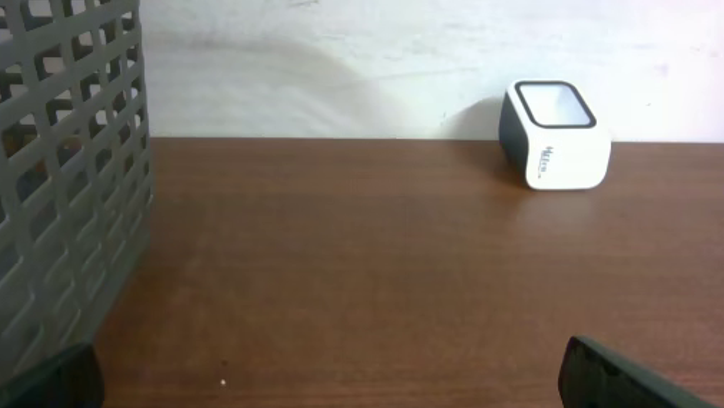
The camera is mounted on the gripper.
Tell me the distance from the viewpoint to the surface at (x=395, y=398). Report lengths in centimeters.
29.3
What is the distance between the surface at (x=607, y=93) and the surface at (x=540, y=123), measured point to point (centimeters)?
18.2
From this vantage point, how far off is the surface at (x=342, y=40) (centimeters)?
57.9
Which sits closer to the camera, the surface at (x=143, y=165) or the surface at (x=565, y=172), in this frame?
surface at (x=143, y=165)
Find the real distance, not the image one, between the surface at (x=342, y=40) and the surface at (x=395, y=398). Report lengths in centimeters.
43.6
